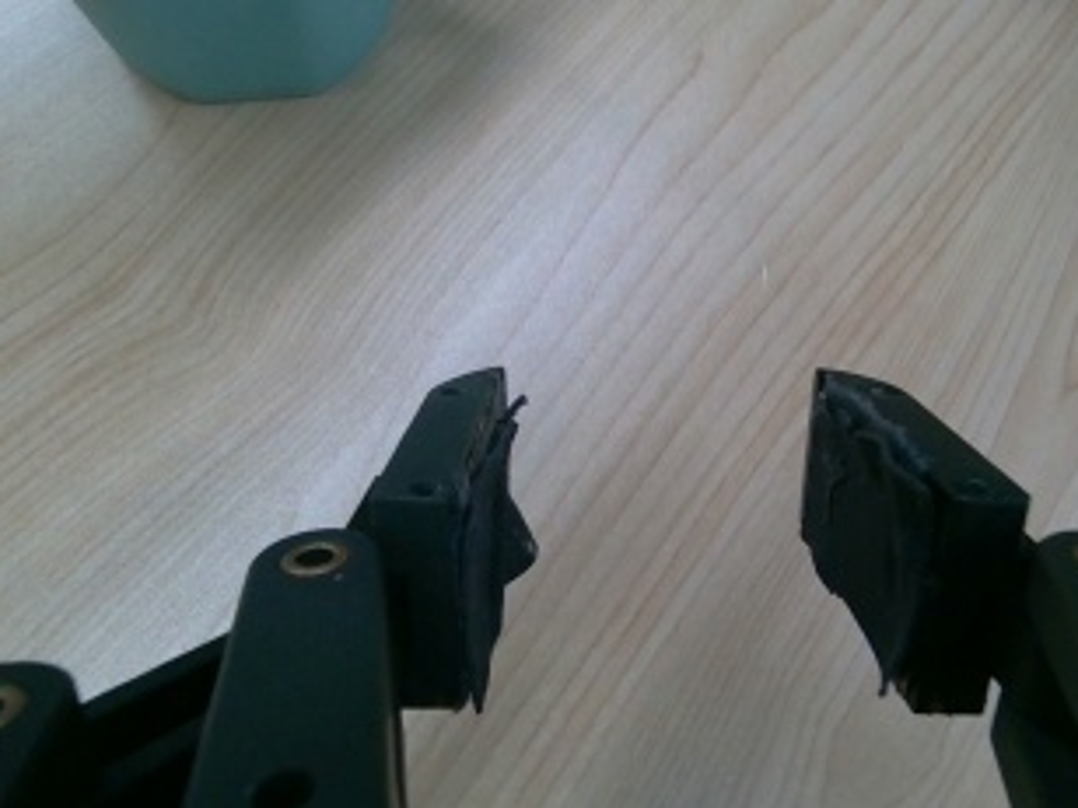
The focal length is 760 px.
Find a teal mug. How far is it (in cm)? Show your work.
Location: (225, 50)
Opposite edges: (117, 50), (369, 50)
Size in the image = 369 − 117 = 252 px
Physical size ≈ 5.5 cm
Depth = focal length × physical size ÷ size in the image = 760 × 5.5 ÷ 252 = 16.6 cm
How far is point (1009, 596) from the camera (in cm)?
7.6
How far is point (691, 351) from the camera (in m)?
0.181
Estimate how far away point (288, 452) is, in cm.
16.2
